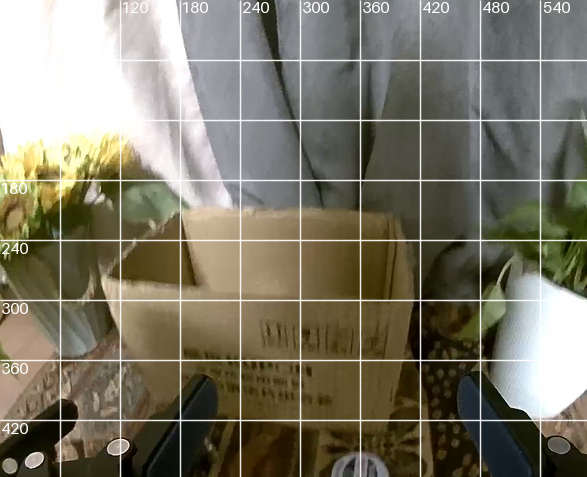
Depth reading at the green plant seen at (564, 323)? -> 18.4 centimeters
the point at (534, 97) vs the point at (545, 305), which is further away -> the point at (534, 97)
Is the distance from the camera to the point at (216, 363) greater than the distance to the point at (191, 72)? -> no
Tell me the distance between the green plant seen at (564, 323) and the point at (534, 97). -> 21.9 centimeters
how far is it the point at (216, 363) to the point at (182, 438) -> 16.9 centimeters
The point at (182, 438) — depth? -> 7.8 centimeters
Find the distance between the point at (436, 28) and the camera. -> 22.4 centimeters
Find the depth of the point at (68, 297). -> 32.0 centimeters
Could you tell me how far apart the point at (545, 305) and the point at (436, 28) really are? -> 24.1 centimeters
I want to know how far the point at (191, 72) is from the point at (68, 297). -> 31.7 centimeters
